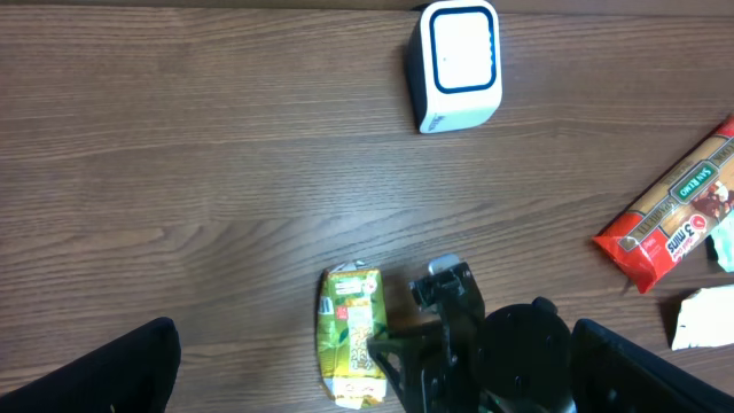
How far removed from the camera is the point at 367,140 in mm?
440

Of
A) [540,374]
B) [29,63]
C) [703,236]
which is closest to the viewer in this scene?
[540,374]

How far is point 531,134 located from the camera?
0.48 m

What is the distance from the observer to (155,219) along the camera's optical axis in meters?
0.39

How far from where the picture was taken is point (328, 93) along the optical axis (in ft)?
1.44

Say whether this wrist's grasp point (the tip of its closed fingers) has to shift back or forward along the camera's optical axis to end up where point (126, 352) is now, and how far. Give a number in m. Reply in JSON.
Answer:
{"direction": "back", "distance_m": 0.019}

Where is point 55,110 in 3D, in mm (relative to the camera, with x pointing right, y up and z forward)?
(-330, 102, 387)

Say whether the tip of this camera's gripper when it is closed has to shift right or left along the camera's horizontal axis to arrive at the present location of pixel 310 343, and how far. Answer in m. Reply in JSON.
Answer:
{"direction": "left", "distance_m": 0.063}

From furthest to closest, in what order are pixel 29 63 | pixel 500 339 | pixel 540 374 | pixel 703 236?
pixel 703 236 → pixel 29 63 → pixel 500 339 → pixel 540 374

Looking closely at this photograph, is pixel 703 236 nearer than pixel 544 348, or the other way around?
pixel 544 348

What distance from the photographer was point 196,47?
1.382ft

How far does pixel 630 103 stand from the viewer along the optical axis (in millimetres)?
511

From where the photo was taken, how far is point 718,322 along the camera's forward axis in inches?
18.30

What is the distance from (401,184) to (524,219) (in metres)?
0.16

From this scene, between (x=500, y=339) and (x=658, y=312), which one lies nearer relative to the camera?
(x=500, y=339)

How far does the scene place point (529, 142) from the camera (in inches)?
18.73

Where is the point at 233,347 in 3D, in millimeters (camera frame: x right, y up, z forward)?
(-141, -144, 383)

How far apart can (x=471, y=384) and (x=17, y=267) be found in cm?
43.5

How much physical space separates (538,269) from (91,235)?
49.8cm

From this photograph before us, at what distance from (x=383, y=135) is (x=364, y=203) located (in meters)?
0.09

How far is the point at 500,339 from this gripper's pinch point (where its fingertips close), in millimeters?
148

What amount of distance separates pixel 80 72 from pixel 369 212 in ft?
1.14

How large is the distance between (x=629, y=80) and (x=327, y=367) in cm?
54.8

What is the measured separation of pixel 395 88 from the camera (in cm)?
45.5

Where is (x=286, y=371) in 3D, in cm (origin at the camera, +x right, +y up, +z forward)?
(-8.8, -17.1, 38.8)

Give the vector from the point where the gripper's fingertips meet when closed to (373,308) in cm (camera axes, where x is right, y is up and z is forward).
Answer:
(0.4, -6.7, 27.9)

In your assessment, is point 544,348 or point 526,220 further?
point 526,220
